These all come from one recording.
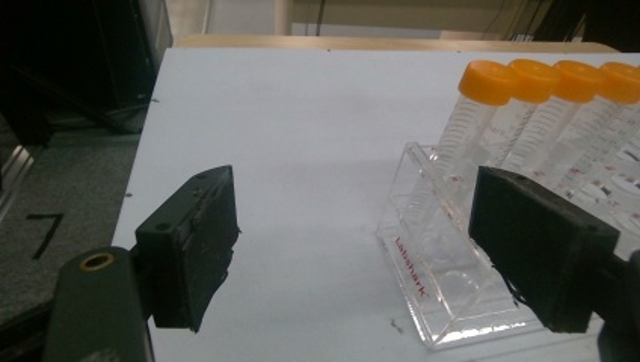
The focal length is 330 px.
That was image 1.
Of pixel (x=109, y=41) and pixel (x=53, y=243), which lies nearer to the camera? pixel (x=53, y=243)
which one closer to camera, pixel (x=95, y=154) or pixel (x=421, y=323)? pixel (x=421, y=323)
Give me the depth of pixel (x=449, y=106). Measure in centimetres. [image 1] 36.0
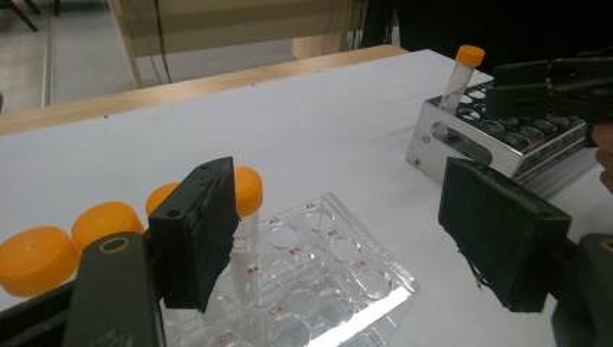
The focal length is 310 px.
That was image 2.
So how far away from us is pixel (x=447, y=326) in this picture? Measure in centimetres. 21.3
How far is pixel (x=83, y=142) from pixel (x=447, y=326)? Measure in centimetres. 38.9
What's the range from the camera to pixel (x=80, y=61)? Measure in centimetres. 217.9
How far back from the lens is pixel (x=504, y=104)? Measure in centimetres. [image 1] 13.3
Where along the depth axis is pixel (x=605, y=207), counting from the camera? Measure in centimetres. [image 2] 31.0
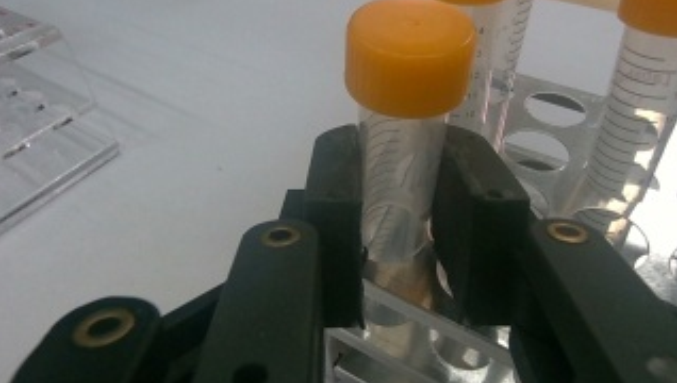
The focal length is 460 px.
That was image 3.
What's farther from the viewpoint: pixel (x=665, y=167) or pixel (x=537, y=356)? pixel (x=665, y=167)
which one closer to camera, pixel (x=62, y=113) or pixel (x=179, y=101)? pixel (x=62, y=113)
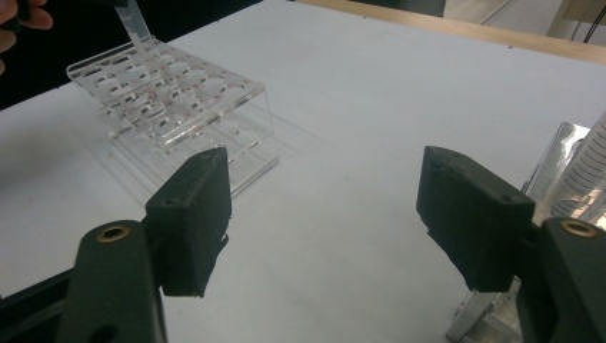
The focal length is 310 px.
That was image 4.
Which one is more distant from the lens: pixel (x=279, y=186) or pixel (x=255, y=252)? pixel (x=279, y=186)
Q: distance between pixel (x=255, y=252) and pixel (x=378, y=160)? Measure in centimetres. 12.0
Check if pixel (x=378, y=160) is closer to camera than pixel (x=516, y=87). yes
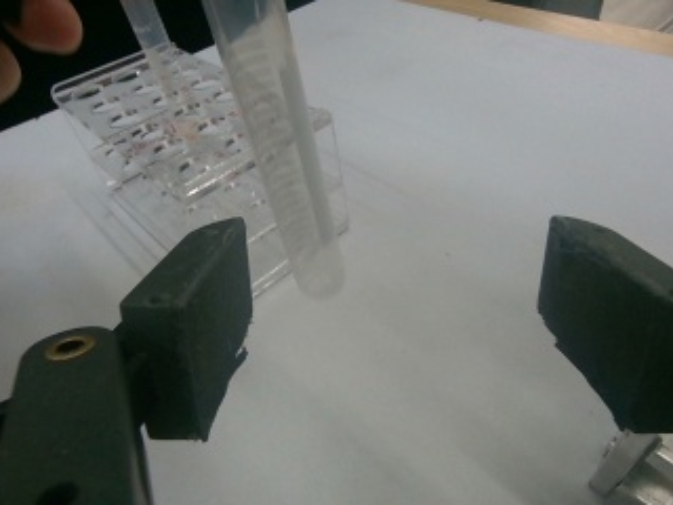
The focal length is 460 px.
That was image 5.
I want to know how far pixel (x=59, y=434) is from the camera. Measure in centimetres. 5.4
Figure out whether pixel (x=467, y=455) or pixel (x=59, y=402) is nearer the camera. pixel (x=59, y=402)
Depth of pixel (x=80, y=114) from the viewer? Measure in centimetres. 25.1
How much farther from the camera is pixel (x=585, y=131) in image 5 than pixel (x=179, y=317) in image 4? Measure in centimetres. 11.8
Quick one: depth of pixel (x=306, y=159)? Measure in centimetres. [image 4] 25.8
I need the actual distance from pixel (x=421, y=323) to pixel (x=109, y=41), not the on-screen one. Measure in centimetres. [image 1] 138.4
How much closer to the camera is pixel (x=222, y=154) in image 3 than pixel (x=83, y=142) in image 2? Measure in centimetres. 9.2
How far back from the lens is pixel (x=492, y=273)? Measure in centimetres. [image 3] 7.9
